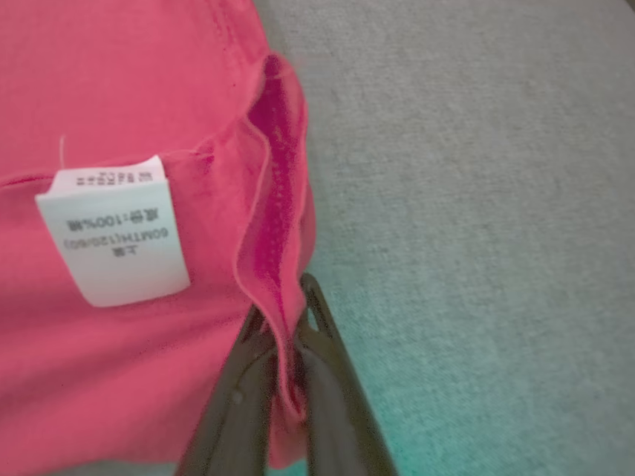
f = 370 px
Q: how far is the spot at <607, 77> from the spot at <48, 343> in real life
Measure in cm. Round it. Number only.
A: 26
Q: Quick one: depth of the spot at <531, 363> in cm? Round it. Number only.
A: 12
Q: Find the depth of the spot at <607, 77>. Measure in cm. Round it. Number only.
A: 19
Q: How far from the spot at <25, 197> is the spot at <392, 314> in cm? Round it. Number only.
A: 12
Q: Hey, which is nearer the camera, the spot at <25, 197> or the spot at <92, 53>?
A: spot at <25, 197>
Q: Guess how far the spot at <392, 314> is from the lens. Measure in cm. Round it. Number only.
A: 11
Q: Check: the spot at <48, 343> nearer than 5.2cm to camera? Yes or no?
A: No.
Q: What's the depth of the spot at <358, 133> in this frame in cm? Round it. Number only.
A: 14
